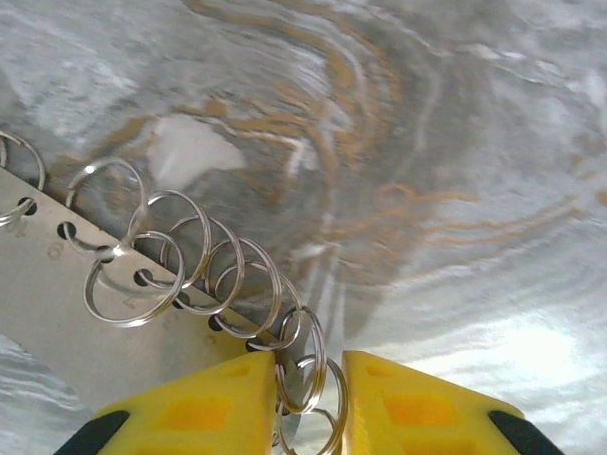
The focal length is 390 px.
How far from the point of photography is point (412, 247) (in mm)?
98

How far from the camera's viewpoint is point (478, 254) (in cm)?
10.0

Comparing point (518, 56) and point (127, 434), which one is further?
point (518, 56)

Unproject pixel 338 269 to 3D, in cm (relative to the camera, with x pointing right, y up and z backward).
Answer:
(0.9, -1.0, -9.7)

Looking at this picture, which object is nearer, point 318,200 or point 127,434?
point 127,434

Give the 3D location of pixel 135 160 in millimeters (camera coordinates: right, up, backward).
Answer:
(-40, 16, -92)

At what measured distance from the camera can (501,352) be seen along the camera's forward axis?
3.99 inches

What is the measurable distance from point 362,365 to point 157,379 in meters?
0.05

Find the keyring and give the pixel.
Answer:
(217, 276)

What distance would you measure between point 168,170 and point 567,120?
3.98 inches

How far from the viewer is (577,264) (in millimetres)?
102

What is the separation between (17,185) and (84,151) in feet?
0.06

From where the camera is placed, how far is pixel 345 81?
0.312 ft

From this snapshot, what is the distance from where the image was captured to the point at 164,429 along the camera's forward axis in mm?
61

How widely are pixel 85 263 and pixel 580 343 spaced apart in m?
0.13

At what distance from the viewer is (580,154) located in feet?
0.33

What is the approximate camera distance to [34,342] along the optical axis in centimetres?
9.1

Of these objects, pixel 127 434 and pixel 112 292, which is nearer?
pixel 127 434
